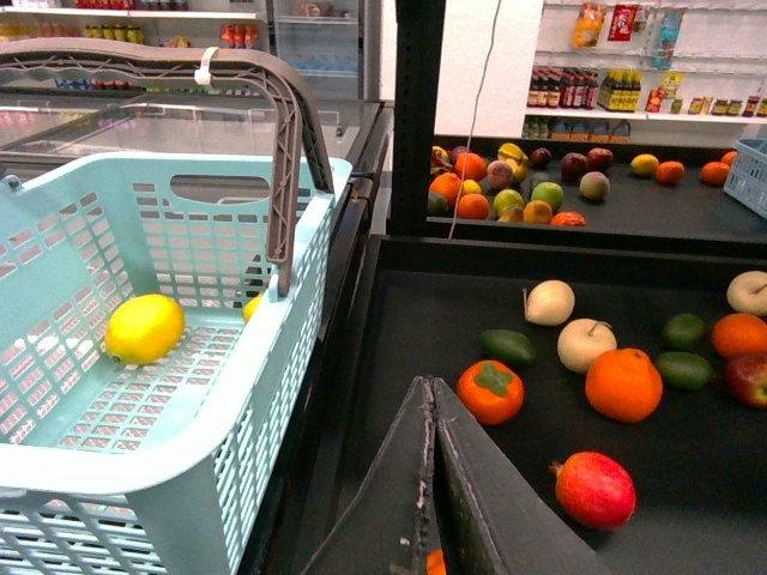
(1) How far should the jaws open to grab the red fruit in mm? No need to be exact. Just the number.
Solution: 79
(2) What's the straight distance from the bright-yellow lemon at (145, 328) over to the persimmon at (490, 392) in mm? No need to be exact. Just the number.
Solution: 413
(3) depth check: the black shelf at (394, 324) vs the persimmon, which is farther
Solution: black shelf
(4) From the camera, how far is the red fruit in mm? No need to be exact. Just the number.
Solution: 497
